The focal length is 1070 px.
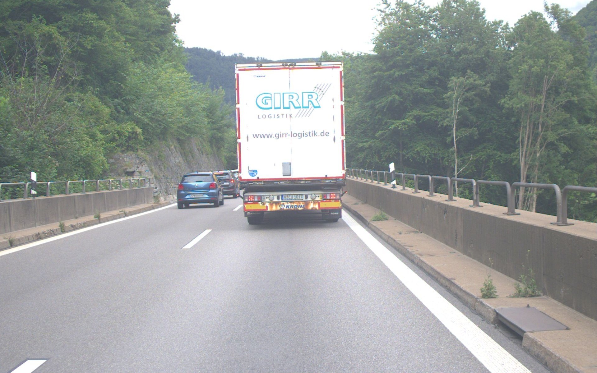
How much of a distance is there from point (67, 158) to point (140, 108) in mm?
9683

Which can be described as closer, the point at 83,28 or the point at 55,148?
the point at 55,148

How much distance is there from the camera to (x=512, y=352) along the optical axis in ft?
28.3

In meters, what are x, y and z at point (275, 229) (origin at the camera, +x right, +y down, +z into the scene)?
(-0.51, 1.10, 25.15)

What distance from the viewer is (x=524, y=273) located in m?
12.0

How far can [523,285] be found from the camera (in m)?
11.8

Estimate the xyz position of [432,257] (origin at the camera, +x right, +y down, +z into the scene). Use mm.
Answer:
(2027, 1108, 15827)

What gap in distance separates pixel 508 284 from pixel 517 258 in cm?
47

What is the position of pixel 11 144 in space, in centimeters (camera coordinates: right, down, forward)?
(-1016, -136, 3797)

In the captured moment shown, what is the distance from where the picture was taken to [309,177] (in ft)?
80.3

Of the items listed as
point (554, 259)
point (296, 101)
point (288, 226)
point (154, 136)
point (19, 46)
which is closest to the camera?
point (554, 259)

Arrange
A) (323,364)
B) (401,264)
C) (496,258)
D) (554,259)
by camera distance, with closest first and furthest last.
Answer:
(323,364), (554,259), (496,258), (401,264)

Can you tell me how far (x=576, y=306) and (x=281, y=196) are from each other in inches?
596

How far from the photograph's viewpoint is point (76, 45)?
52485 millimetres

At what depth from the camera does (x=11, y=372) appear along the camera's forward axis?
26.1 feet

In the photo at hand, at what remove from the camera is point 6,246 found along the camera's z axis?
20.4 metres

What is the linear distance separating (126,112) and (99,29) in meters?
5.83

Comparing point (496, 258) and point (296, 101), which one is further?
point (296, 101)

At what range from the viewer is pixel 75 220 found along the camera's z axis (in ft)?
87.4

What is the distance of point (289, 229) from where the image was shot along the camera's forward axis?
25.0m

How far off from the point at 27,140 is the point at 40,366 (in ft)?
112

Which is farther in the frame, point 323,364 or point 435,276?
point 435,276

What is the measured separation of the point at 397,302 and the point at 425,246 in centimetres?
608
